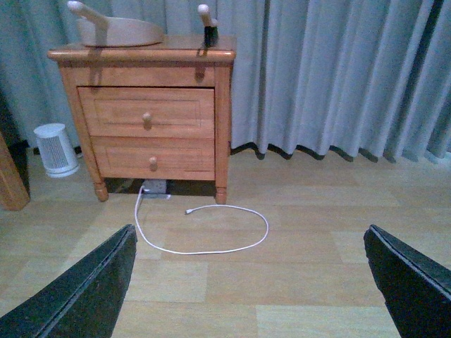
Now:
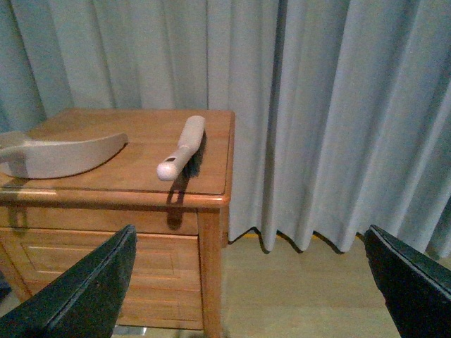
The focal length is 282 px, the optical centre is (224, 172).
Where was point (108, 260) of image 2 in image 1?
on the gripper
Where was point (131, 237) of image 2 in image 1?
on the gripper
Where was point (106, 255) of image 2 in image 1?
on the gripper
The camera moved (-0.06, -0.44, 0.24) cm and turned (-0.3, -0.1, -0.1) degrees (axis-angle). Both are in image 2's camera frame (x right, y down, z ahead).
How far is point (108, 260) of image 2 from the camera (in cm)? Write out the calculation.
Match in image 1: it moves with the camera, so can't triangulate
Depth by eye ≈ 8.0 cm
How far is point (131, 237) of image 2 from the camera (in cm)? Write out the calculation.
Match in image 1: it moves with the camera, so can't triangulate
Depth by eye ≈ 9.6 cm
